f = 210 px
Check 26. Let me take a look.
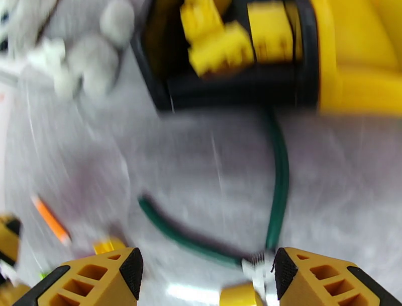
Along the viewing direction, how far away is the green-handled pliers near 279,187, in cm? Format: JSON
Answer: {"answer_cm": 14.8}
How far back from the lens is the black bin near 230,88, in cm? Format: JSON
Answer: {"answer_cm": 13.7}
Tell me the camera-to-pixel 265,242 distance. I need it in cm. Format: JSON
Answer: {"answer_cm": 15.4}
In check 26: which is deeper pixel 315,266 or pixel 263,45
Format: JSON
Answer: {"answer": "pixel 263,45"}
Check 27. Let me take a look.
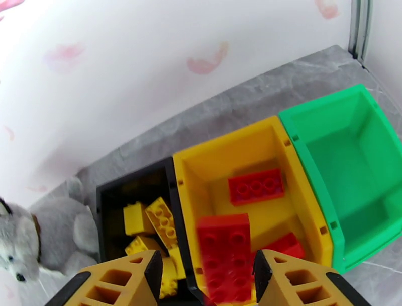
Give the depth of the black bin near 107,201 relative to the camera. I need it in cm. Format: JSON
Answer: {"answer_cm": 25.0}
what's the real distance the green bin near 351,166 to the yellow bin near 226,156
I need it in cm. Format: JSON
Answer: {"answer_cm": 16.8}
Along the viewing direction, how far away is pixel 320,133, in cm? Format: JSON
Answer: {"answer_cm": 24.5}
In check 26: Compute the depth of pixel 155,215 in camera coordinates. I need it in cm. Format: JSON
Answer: {"answer_cm": 18.1}
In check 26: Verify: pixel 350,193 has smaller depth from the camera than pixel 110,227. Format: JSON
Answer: {"answer": true}
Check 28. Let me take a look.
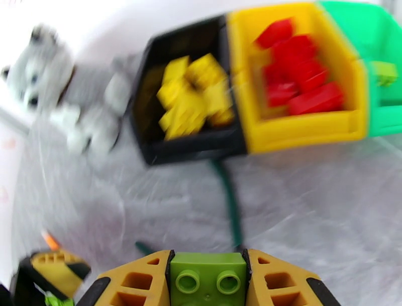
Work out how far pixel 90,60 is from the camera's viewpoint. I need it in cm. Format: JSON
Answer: {"answer_cm": 40.6}
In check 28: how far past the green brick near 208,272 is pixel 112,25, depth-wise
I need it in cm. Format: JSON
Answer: {"answer_cm": 26.5}
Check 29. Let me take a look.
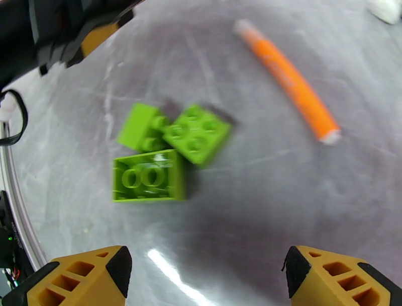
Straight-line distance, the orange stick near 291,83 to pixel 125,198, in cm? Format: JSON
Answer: {"answer_cm": 14.2}
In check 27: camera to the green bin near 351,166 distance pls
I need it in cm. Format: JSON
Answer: {"answer_cm": 22.5}
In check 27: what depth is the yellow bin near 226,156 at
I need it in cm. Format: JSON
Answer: {"answer_cm": 23.7}
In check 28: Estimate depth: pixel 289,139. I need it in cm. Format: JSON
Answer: {"answer_cm": 18.2}
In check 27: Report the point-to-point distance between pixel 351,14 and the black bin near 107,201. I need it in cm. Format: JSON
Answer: {"answer_cm": 50.6}
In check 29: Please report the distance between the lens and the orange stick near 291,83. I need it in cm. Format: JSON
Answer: {"answer_cm": 13.8}
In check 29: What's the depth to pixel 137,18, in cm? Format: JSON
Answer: {"answer_cm": 22.6}
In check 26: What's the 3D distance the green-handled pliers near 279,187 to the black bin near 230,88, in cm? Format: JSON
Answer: {"answer_cm": 7.8}
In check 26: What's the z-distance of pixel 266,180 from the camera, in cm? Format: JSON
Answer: {"answer_cm": 16.0}
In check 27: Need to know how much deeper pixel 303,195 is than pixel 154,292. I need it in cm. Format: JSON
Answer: {"answer_cm": 10.0}
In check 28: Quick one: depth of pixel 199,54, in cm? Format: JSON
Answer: {"answer_cm": 28.6}
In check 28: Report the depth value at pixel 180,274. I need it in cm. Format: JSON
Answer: {"answer_cm": 7.0}
